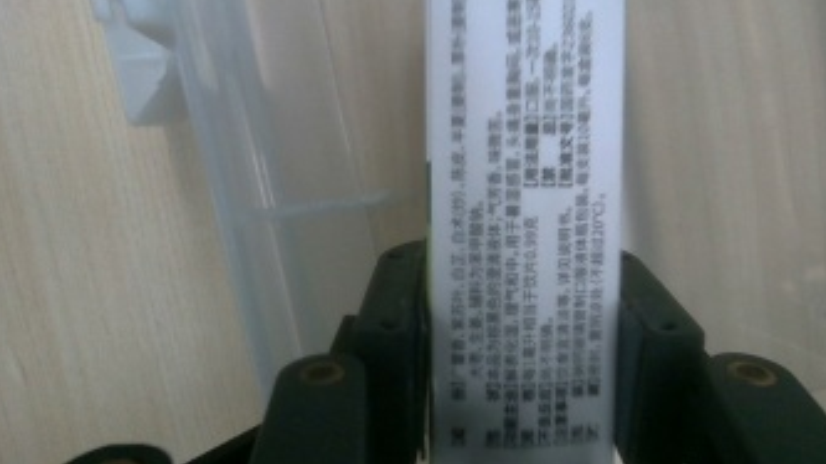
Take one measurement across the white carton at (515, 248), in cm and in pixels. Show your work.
Actual size ≈ 2.9 cm
Endpoints: (430, 248), (621, 248)
Size in pixels = 621 − 430 = 191 px
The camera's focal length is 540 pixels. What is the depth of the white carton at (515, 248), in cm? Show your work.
Depth = focal length × actual size ÷ size in pixels = 540 × 2.9 ÷ 191 = 8.2 cm
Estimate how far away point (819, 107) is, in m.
0.182
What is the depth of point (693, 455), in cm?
7.2
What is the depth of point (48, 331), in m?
0.180
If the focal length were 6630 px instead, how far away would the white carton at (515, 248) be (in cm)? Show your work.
Depth = focal length × actual size ÷ size in pixels = 6630 × 2.9 ÷ 191 = 100.7 cm
